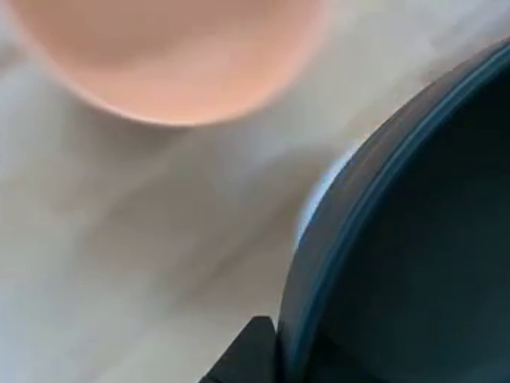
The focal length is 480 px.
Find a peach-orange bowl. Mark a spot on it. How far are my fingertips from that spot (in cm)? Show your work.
Where the fingertips would meet: at (287, 342), depth ≈ 11.0 cm
Peach-orange bowl: at (175, 55), depth ≈ 27.3 cm
Forward = object depth − fingertip depth = 27.3 − 11.0 = 16.3 cm
Right of the fingertips ≈ -4.9 cm
Down from the fingertips ≈ -13.5 cm
Total distance = √(forward² + right² + down²) = √(16.3² + (-4.9)² + (-13.5)²) = 21.7 cm
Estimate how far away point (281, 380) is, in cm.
8.5
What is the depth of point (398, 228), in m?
0.120
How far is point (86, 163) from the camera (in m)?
0.264
